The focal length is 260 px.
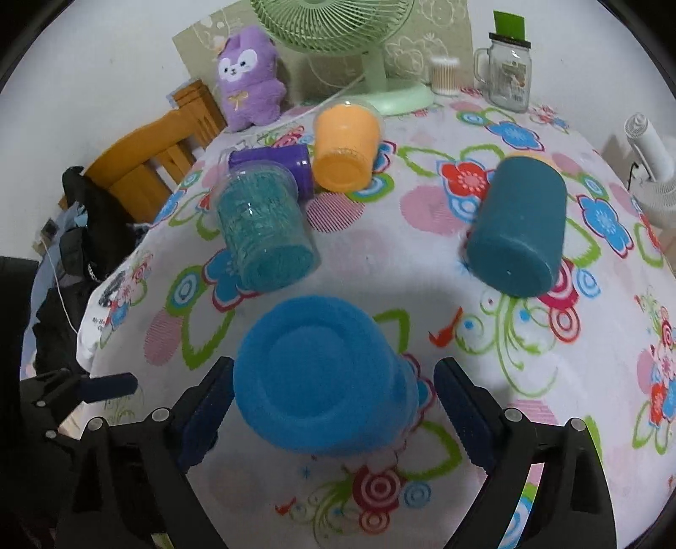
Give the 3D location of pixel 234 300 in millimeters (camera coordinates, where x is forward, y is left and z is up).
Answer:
(203, 84, -9)

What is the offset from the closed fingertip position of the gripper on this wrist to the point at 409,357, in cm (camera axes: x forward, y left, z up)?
(1.9, -4.3, -0.5)

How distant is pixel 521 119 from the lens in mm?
266

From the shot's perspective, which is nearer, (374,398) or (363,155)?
(374,398)

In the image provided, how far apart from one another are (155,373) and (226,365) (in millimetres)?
147

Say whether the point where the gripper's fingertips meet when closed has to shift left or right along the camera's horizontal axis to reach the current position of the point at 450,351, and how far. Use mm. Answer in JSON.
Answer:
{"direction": "right", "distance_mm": 68}

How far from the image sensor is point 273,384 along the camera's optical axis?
7.7cm

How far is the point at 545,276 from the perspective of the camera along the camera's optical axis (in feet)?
0.36

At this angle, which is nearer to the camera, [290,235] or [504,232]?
[504,232]

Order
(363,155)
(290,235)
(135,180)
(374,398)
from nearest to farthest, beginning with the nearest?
(374,398)
(290,235)
(363,155)
(135,180)

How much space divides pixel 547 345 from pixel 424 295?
9.4 centimetres

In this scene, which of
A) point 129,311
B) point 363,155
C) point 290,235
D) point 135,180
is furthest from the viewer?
point 135,180

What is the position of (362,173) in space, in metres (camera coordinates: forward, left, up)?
(0.211, -0.023, 0.101)

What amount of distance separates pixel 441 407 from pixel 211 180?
0.39m

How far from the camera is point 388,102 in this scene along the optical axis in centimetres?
31.6

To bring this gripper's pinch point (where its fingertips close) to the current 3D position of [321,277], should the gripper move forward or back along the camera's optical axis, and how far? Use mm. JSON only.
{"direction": "forward", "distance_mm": 64}

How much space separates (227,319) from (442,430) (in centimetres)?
17.3

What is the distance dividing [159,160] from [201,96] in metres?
0.26

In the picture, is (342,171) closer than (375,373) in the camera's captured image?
No

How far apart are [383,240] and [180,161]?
2.138 feet

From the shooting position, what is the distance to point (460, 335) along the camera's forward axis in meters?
0.15

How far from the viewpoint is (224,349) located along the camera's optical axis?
0.18 metres

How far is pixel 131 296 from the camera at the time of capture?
0.816 feet

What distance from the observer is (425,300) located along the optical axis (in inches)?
6.47

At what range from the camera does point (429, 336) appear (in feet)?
0.50

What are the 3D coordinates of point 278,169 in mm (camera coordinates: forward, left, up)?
(183, 45, 92)

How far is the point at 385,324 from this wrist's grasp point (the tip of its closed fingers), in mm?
47
